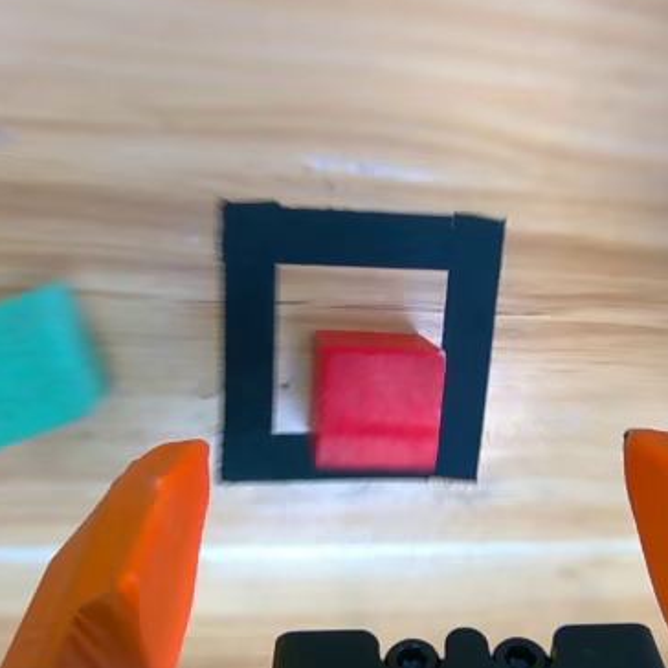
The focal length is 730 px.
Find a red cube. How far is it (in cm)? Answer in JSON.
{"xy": [377, 380], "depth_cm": 23.1}
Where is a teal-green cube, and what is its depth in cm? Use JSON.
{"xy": [10, 369], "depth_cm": 21.4}
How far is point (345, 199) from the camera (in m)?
0.254
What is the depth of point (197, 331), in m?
0.259
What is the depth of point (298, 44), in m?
0.239
